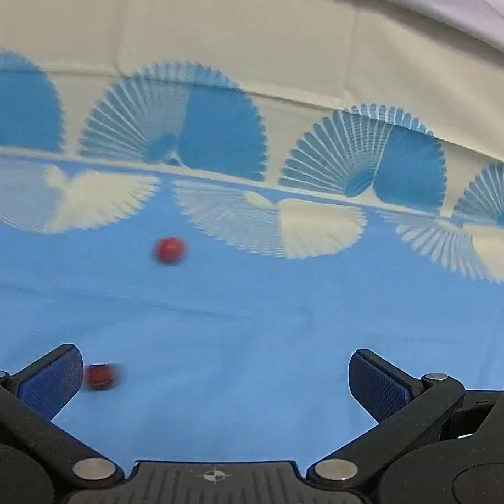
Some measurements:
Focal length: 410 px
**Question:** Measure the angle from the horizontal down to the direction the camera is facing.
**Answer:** 36°

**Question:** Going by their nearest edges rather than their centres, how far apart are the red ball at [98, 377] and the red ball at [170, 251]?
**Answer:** 159 millimetres

